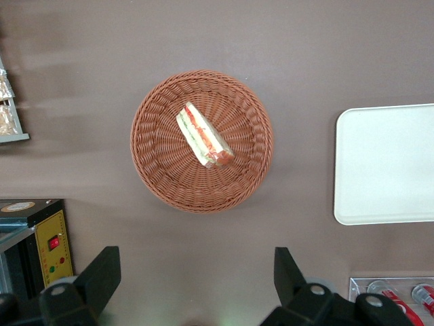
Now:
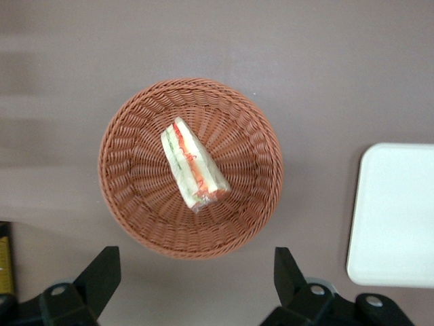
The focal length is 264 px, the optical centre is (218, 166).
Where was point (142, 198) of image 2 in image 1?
[165, 170]
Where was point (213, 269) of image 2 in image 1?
[226, 224]
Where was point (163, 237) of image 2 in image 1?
[184, 198]
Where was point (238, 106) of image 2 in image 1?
[233, 88]
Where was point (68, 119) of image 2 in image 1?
[102, 113]
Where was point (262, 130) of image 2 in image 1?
[253, 105]
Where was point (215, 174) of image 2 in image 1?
[220, 142]
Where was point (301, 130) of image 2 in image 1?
[286, 103]
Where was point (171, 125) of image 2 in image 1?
[183, 109]
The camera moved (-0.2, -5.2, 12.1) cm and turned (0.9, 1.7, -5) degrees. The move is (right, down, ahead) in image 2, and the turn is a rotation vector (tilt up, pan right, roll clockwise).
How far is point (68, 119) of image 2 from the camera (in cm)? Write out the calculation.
Match in image 1: (102, 113)
Lens distortion: small
Corrected for the turn = (102, 113) rotated by (-0.9, -1.7, 5) degrees = (98, 106)
Shift in x = 98 - 68 = 30 px
Pixels from centre = 98 - 218 = -120 px
Depth = (focal length * move right - pixels from centre * move ahead) / shift = (264 * (-0.2) - (-120) * 12.1) / 30 = (-52.8 - (-1452)) / 30 = 1399.2 / 30 = 46.6 cm
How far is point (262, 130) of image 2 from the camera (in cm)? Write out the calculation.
Match in image 1: (253, 105)
Lens distortion: small
Corrected for the turn = (253, 105) rotated by (-0.9, -1.7, 5) degrees = (250, 112)
Shift in y = 112 - 130 = -18 px
Pixels from centre = 112 - 166 = -54 px
Depth = (focal length * move down - pixels from centre * move ahead) / shift = (264 * (-5.2) - (-54) * 12.1) / (-18) = (-1372.8 - (-653.4)) / (-18) = -719.4 / (-18) = 40.0 cm
